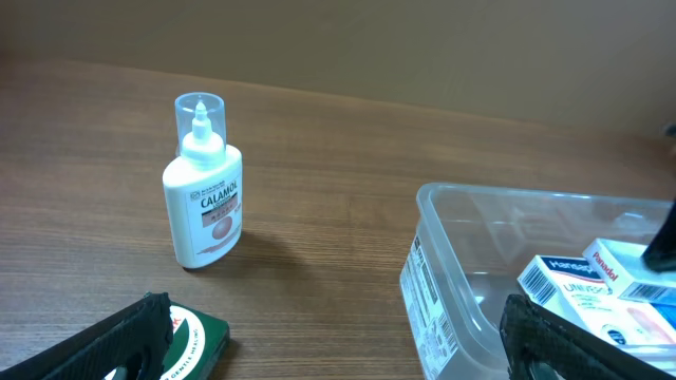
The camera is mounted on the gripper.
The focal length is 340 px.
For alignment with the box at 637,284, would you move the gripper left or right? Right, that's it.
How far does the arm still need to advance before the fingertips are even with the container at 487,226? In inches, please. Approx. 6.9 in.
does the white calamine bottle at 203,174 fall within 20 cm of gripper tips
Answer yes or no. yes
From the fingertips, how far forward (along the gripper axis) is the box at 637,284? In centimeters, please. 14.1 cm forward.
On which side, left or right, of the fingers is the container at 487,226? I'd say right.
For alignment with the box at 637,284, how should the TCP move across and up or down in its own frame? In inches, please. Aligning the claw with the box at 637,284 in the end effector's frame takes 9.4 in right and 4.5 in down.
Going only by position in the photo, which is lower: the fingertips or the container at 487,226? The fingertips are lower in the photo.
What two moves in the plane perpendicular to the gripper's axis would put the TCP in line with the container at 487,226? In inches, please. Move the gripper 4.9 in right and 3.2 in down.
